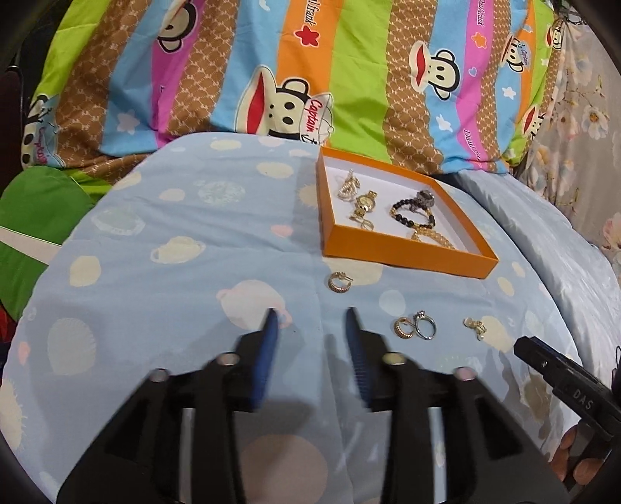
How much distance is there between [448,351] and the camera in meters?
0.155

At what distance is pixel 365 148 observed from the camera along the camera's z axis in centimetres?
49.7

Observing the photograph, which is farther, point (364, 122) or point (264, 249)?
point (364, 122)

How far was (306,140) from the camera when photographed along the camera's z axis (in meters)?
0.458

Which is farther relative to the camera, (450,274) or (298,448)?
(450,274)

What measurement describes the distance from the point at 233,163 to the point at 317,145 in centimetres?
18.4

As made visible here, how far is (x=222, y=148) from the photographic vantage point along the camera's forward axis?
0.334 meters

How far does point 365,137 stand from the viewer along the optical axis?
1.663 ft

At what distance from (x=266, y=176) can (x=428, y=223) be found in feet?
0.735

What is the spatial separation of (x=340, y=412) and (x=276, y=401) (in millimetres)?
36

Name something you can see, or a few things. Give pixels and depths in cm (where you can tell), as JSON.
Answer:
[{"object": "gold chain", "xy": [431, 235]}, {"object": "light blue bed sheet", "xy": [175, 240], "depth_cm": 17.8}, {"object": "pearl earring", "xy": [476, 327], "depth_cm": 17.6}, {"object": "orange box", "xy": [404, 252], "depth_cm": 20.1}, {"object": "silver ring", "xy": [424, 325]}, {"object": "gold watch", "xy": [365, 204], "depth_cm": 27.2}]

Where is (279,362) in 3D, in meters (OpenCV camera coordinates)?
(-0.018, 0.065, 0.130)

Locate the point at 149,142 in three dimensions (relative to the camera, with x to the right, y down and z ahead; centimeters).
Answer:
(-36.2, -24.6, 40.8)

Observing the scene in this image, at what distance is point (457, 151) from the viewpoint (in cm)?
52.4

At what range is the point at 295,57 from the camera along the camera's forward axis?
1.315 ft

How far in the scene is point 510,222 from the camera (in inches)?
14.15

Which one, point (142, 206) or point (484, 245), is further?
point (484, 245)

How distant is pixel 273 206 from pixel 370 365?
19.7cm
